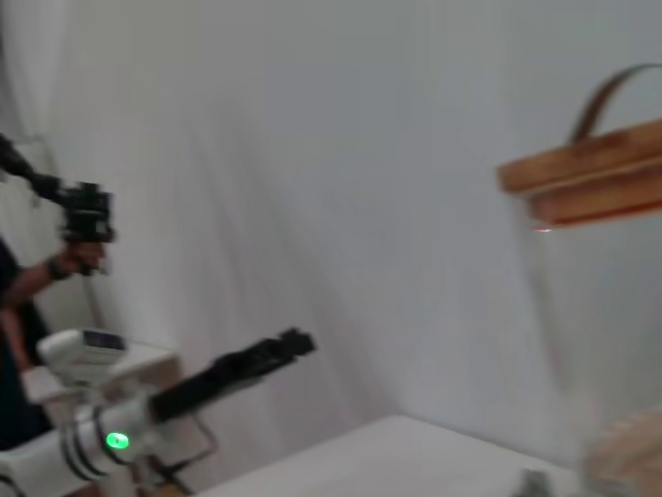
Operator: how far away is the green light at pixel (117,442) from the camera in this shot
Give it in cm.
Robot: 64.3 cm
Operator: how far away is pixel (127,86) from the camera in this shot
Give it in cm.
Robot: 169.3 cm
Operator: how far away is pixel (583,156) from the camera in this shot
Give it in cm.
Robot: 25.3 cm
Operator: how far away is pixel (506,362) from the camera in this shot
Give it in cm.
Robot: 76.2 cm
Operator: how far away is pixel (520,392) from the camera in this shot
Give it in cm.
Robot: 75.3 cm
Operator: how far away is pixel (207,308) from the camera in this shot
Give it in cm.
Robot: 159.7 cm
